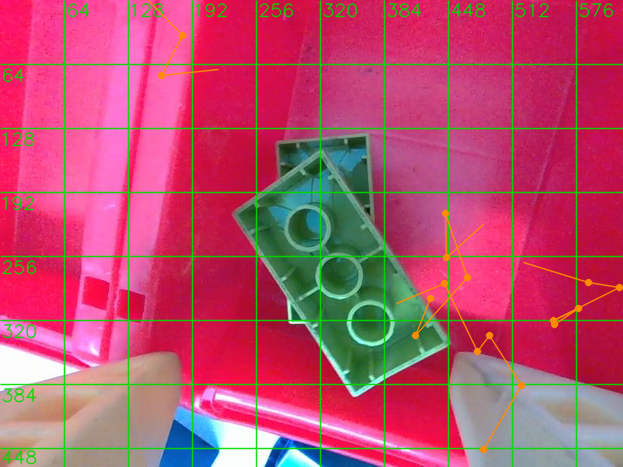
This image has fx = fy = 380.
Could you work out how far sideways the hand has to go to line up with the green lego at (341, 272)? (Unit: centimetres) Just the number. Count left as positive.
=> -0.8
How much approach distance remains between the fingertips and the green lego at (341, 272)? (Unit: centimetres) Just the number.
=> 2.9
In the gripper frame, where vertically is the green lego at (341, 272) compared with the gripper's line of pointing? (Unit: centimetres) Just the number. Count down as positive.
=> -1.0
